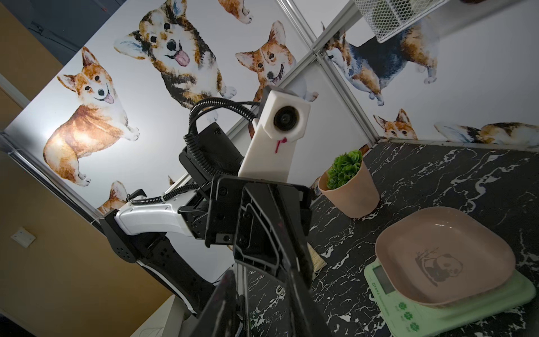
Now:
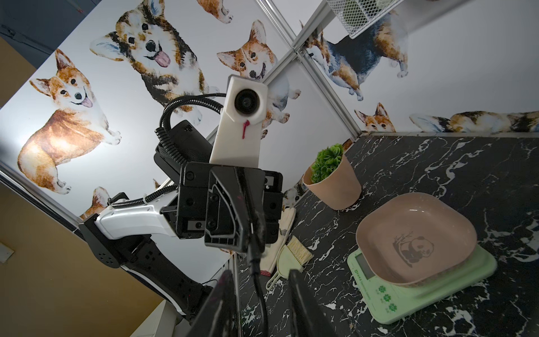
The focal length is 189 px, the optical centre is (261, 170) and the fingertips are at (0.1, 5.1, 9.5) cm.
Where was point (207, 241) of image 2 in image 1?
[237, 258]
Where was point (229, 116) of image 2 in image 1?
[266, 132]
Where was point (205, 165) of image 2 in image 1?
[238, 181]
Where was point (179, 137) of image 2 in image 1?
[207, 142]
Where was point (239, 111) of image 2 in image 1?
[277, 127]
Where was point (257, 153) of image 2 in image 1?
[288, 168]
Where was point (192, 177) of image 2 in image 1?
[225, 192]
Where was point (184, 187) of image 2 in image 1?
[216, 202]
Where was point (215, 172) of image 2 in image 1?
[249, 190]
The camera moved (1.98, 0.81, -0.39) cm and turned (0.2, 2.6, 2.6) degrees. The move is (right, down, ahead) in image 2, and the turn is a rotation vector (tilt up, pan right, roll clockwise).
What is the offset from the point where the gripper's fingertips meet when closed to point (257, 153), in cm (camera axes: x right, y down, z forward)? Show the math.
In image 1: (288, 168)
Lens distortion: small
Corrected for the turn = (288, 168) rotated by (-0.2, -2.6, -2.6) degrees = (279, 168)
Parallax in x = 279 − 257 = 22 px
Pixels from centre = 279 − 261 = 18 px
Depth = (focal length × move right − pixels from centre × move ahead) / parallax = (189 × 1.98 − 18 × (-0.39)) / 22 = (374.22 − (-7.02)) / 22 = 381.24 / 22 = 17.3 cm
Right of the camera = (x − centre x) × depth / focal length = (257 − 261) × 17.3 / 189 = -0.4 cm
Down from the camera = (y − centre y) × depth / focal length = (153 − 170) × 17.3 / 189 = -1.6 cm
From the fingertips = (right, down, depth) − fingertips = (-0.4, -1.6, 17.3) − (0.1, 5.1, 9.5) = (-0.5, -6.7, 7.8) cm
Between the fingers? no
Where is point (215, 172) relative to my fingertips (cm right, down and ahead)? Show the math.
In image 1: (249, 190)
Lens distortion: small
Corrected for the turn = (249, 190) rotated by (-0.2, -2.6, -2.6) degrees = (241, 191)
Parallax in x = 241 − 215 = 26 px
Pixels from centre = 241 − 261 = -20 px
Depth = (focal length × move right − pixels from centre × move ahead) / parallax = (189 × 1.98 − (-20) × (-0.39)) / 26 = (374.22 − 7.8) / 26 = 366.42 / 26 = 14.1 cm
Right of the camera = (x − centre x) × depth / focal length = (215 − 261) × 14.1 / 189 = -3.4 cm
Down from the camera = (y − centre y) × depth / focal length = (172 − 170) × 14.1 / 189 = 0.1 cm
From the fingertips = (right, down, depth) − fingertips = (-3.4, 0.1, 14.1) − (0.1, 5.1, 9.5) = (-3.5, -5.0, 4.6) cm
Between the fingers? no
